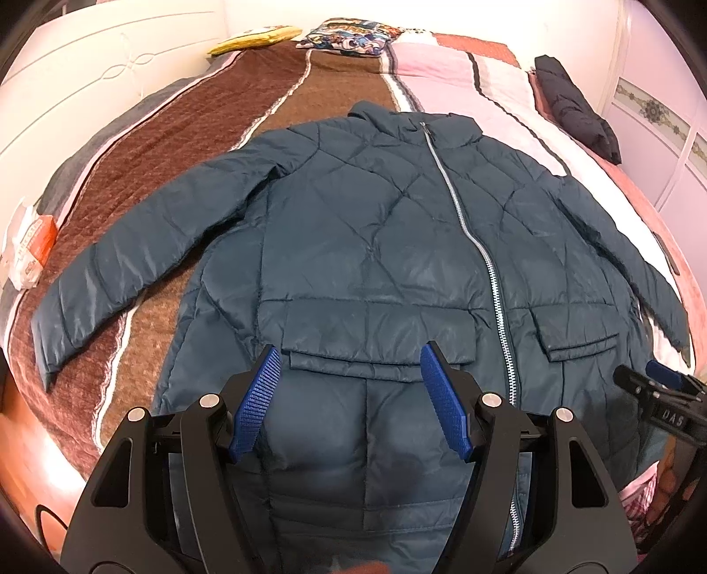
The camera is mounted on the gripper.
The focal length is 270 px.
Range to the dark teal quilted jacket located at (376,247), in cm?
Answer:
about 22.9 centimetres
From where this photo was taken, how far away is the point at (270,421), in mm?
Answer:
about 151 millimetres
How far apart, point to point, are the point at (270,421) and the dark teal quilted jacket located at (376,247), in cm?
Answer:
about 16.0 centimetres
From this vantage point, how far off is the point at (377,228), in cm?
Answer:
about 24.2 centimetres
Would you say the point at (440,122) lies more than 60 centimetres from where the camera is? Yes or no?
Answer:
no
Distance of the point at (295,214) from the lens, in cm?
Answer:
about 25.1 centimetres
